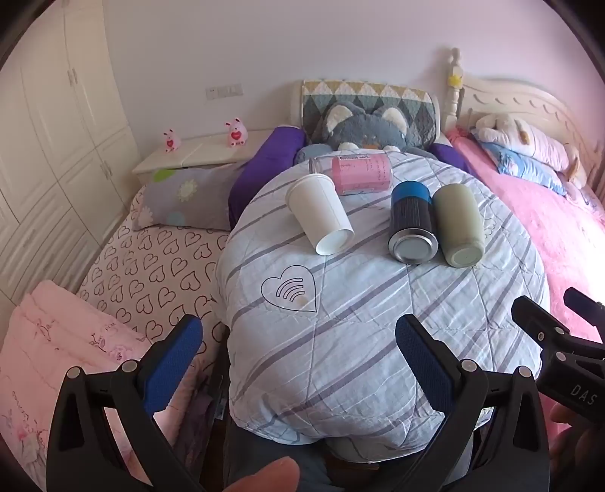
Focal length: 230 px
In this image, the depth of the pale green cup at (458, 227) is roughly 24.4 cm.
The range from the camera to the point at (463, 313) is 22.0 cm.
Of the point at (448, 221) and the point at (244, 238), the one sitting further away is the point at (244, 238).
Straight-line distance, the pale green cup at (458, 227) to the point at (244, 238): 29.3 cm.
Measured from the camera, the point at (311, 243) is 28.6 cm away.
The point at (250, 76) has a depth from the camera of 104.4 cm.
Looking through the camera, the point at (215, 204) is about 95.1 cm away.
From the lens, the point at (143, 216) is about 103.1 cm away.
